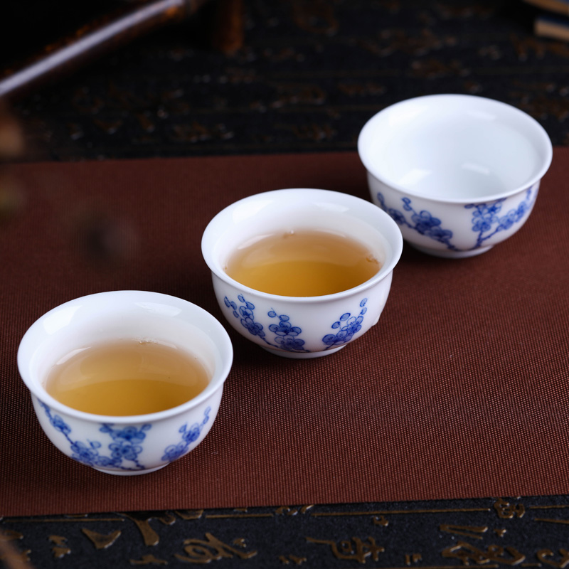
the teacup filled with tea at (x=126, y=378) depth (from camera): 347 mm
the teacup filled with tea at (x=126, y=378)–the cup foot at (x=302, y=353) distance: 61 mm
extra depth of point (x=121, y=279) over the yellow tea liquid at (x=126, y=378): 69 mm
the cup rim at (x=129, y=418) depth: 309 mm
